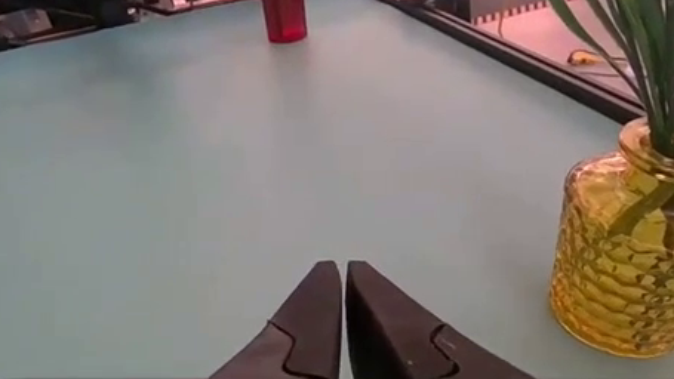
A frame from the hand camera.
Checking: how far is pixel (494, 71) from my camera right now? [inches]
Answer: roughly 19.2 in
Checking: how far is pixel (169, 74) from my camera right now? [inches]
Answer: roughly 21.6 in
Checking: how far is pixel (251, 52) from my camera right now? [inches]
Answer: roughly 22.9 in
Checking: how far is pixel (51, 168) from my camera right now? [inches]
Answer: roughly 15.8 in
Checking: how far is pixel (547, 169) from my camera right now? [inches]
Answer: roughly 14.0 in
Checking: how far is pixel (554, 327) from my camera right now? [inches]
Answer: roughly 9.7 in
